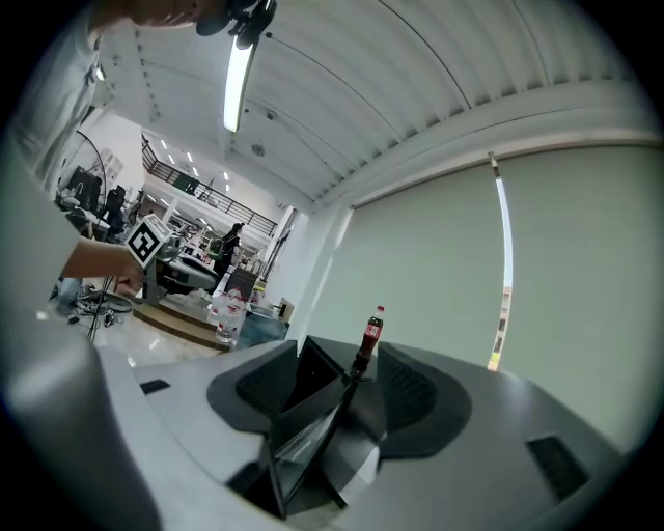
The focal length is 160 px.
### What's the distance from my viewpoint to point column 341, row 325?
(A) 0.46 meters
(B) 1.42 meters
(C) 2.50 meters
(D) 0.81 meters
(B)

### Tell me the distance between point column 343, row 336 and point column 220, row 157.
(A) 3.36 meters
(B) 5.16 meters
(A)

### distance point column 392, row 140 and point column 341, row 325
(A) 1.97 meters
(B) 3.85 meters
(A)

### Give me the depth of point column 220, row 157.
(A) 6.24 meters
(B) 3.55 meters
(C) 10.95 meters
(D) 2.02 meters
(D)

### camera to point column 283, row 150 longer than camera to point column 292, row 254?
(A) No
(B) Yes
(A)

### I'd like to know the distance between point column 310, row 326 and point column 292, row 254.
(A) 1.04 meters
(B) 1.63 meters
(B)

### Depth to point column 343, row 336, please.
(A) 1.34 meters
(B) 0.93 meters
(A)

### How far is point column 310, row 326 from where the picture was taken?
(A) 1.83 meters
(B) 1.08 meters
(A)

